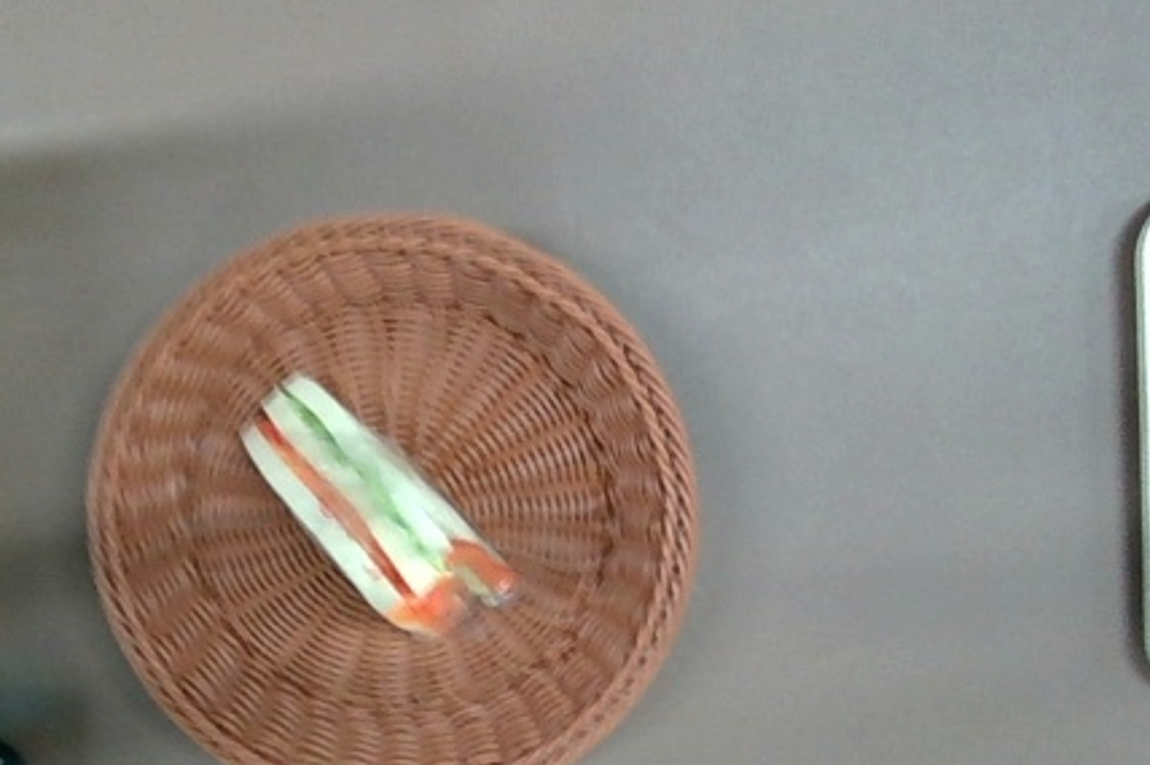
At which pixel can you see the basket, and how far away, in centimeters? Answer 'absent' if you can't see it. (x=184, y=650), 53.6 cm
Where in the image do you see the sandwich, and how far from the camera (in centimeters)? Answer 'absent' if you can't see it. (x=374, y=516), 45.2 cm
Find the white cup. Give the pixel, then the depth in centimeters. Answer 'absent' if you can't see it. absent
